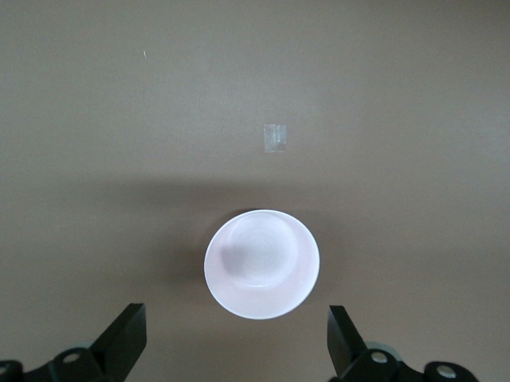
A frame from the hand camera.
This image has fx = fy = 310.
Is the pink bowl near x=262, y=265 left or right of the robot hand?
Right

How far ahead of your fingertips is the pink bowl, counting only the way the gripper faces?
19.9 centimetres

